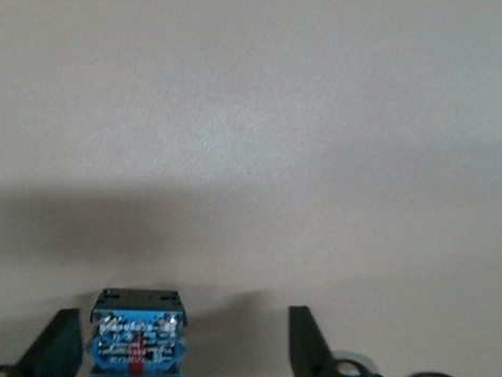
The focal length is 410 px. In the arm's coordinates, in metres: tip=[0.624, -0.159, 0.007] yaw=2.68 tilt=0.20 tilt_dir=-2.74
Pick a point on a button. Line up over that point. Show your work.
Button: at (134, 349)
Where the gripper would land: (184, 319)
Offset right in the picture: about -0.019 m
Offset up in the picture: about -0.005 m
Picture right, in the arm's axes = (cos(yaw), sin(yaw)) = (cos(2.68), sin(2.68)) = (-0.895, 0.445)
Picture up, in the arm's axes = (-sin(yaw), cos(yaw)) = (-0.445, -0.895)
Move = offset right * picture right + offset up * picture up = -0.019 * (-0.895, 0.445) + (-0.005) * (-0.445, -0.895) = (0.019, -0.004) m
Target = tip + move = (0.624, -0.159) + (0.019, -0.004) = (0.643, -0.163) m
Distance to move = sqrt(0.019^2 + (-0.004)^2) = 0.019 m
Lined up before moving (within 0.02 m)? 0.019 < 0.02, so yes
